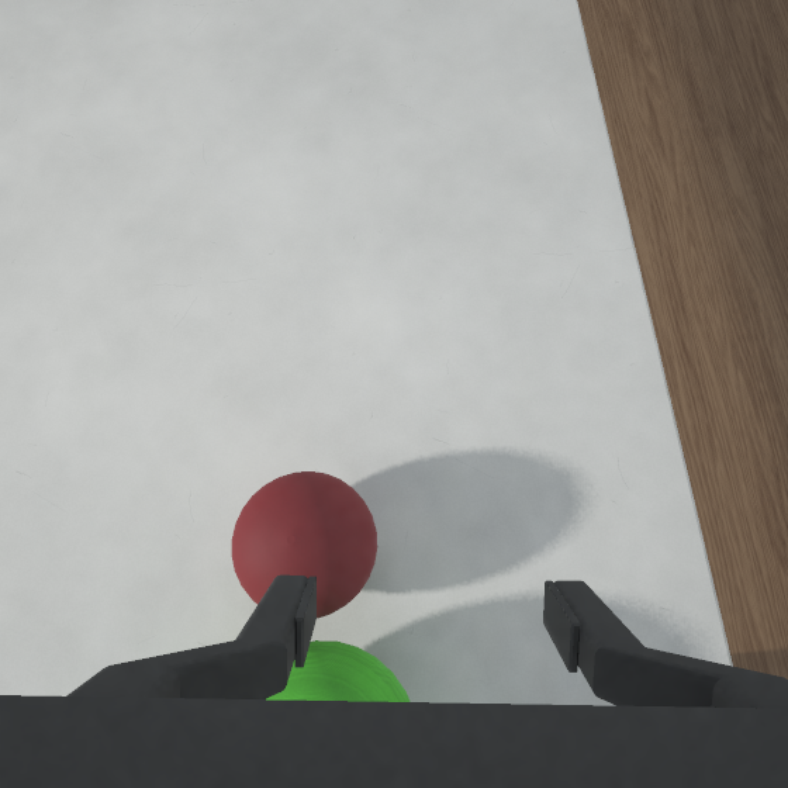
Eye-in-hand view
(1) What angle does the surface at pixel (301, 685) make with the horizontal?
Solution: 48 deg
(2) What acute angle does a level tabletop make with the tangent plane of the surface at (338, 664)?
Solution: 63 deg
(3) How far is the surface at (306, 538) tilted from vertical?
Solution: 81 deg
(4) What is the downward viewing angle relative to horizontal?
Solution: 72 deg
